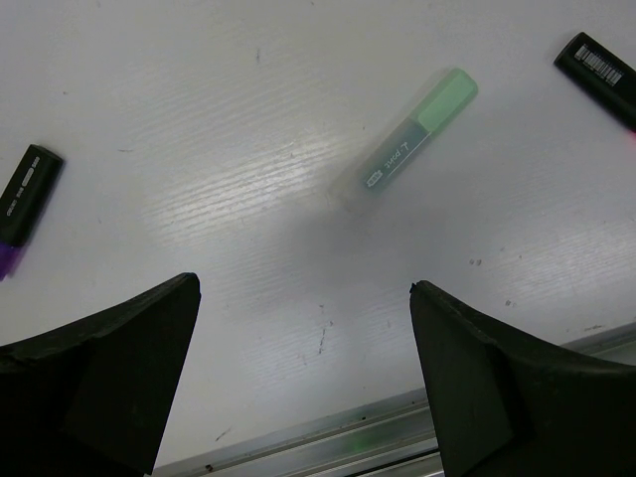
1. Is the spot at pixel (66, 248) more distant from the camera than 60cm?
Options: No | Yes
No
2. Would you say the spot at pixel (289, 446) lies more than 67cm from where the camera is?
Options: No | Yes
No
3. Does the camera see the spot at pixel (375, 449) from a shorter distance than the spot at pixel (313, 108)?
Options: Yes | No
No
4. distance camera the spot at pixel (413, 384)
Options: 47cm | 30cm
30cm
